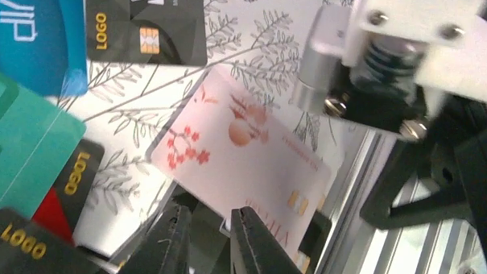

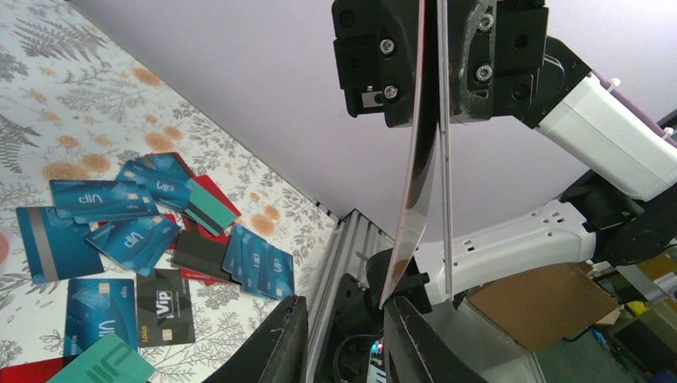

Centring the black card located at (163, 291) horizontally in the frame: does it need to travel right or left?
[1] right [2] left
1
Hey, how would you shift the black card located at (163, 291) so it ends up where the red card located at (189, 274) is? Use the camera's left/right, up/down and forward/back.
1 cm right; 1 cm up; 3 cm forward.
